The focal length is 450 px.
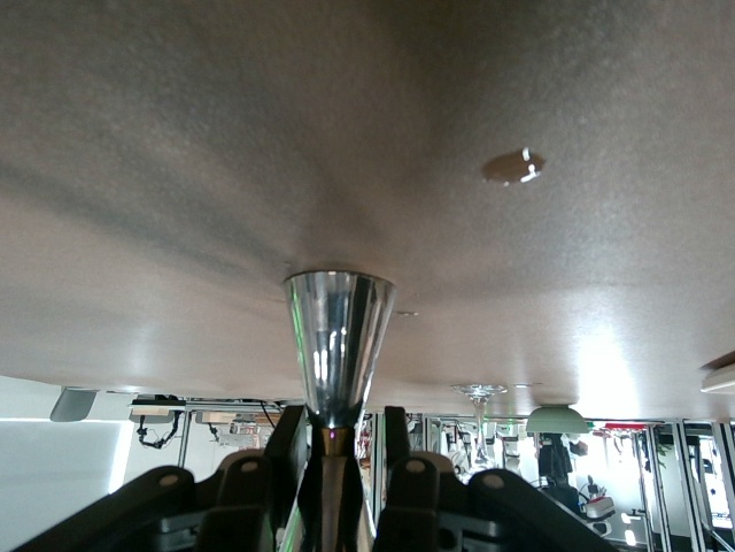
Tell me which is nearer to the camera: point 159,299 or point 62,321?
point 159,299

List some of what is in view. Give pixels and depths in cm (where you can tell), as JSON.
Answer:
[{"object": "glass", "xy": [479, 397]}, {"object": "bowl", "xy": [556, 420], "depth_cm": 95.8}]

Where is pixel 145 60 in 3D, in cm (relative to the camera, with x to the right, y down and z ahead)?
(-3.2, -3.1, 6.2)

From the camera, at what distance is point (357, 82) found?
0.065 metres

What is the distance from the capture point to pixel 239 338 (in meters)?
0.273

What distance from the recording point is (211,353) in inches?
13.27

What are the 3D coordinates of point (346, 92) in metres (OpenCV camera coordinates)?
(-0.004, -0.029, 0.067)

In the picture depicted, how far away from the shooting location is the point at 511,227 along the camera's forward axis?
11.0cm

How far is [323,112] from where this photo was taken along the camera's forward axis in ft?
0.235

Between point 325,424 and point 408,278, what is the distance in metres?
0.055

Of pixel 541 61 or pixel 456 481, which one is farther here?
pixel 456 481

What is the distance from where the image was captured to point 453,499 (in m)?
0.111

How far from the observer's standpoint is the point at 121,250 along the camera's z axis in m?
0.134

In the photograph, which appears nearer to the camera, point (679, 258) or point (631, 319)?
point (679, 258)

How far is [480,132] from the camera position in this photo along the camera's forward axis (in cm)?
7.5

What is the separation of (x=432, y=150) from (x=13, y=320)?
26.6cm

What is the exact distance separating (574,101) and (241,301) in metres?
0.152

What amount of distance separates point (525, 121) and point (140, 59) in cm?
5.8
